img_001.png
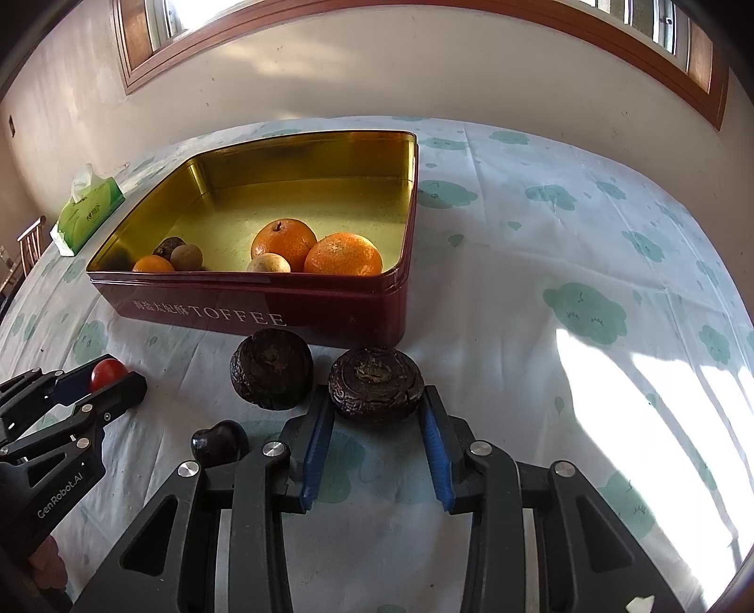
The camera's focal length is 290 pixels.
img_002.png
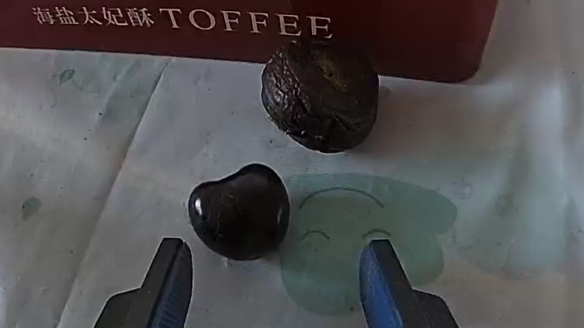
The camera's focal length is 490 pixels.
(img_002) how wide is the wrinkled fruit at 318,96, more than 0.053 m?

Nope.

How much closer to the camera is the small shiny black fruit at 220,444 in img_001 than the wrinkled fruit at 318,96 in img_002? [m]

0.035 m.

